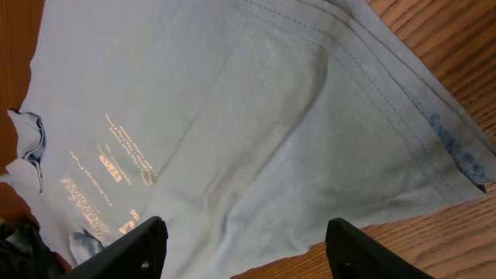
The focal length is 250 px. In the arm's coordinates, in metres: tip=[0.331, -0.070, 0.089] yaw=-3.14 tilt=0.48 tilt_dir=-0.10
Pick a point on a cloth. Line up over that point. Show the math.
Cloth: pixel (250, 118)
Where the gripper would land: (312, 142)
Offset right in the picture ≈ -0.049 m
Offset up in the picture ≈ 0.009 m
Picture right, in the arm's axes = (cos(yaw), sin(yaw)) = (cos(-3.14), sin(-3.14)) = (-1.000, -0.002)
Picture up, in the arm's axes = (-sin(yaw), cos(yaw)) = (0.002, -1.000)
Move = offset right × picture right + offset up × picture up = -0.049 × (-1.000, -0.002) + 0.009 × (0.002, -1.000) = (0.049, -0.009) m
Goal = tip + move = (0.331, -0.070) + (0.049, -0.009) = (0.380, -0.079) m
Length of the move = √(0.049² + (-0.009)²) = 0.050 m
Already lined up (within 0.02 m)? 0.050 ≥ 0.02, so no
